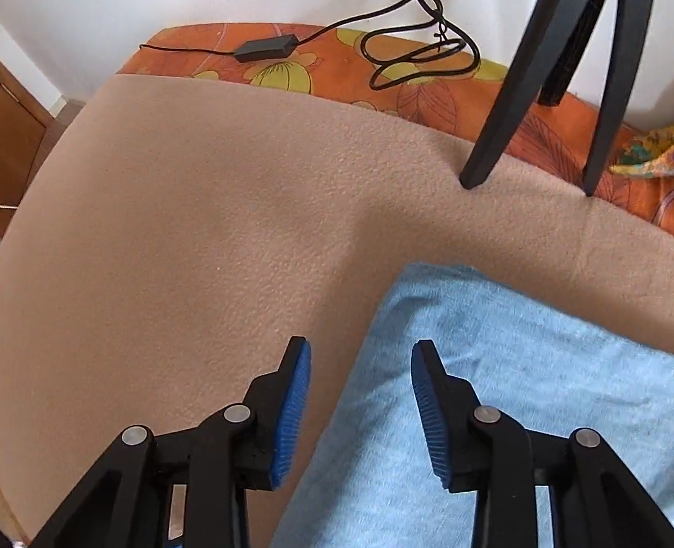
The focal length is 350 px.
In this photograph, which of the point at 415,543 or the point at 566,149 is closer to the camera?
the point at 415,543

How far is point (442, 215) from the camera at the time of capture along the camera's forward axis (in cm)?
18.8

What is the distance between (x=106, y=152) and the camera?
27.5 centimetres

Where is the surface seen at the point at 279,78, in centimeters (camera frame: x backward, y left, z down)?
(-25.3, 5.0, -16.1)

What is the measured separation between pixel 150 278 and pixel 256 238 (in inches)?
3.25

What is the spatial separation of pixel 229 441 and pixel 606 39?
0.290m

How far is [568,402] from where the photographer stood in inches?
5.29

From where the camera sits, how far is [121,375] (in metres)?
0.195

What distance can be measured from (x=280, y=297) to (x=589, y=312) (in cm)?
17.3

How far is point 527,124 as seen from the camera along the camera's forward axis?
0.647 ft

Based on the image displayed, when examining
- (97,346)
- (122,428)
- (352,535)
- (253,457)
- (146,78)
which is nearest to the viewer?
(253,457)

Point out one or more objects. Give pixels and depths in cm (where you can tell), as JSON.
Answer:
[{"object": "black cable", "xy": [412, 46]}, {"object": "orange floral sheet", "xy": [412, 91], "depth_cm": 22.2}]

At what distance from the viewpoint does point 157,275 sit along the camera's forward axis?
0.212 meters

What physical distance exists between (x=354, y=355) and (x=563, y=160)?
0.182m

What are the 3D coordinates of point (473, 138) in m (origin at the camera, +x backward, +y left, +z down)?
(-0.201, -0.088, -0.088)

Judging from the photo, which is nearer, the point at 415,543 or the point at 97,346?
the point at 415,543

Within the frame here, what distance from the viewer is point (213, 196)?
0.222m

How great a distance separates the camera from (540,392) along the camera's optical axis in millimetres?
138
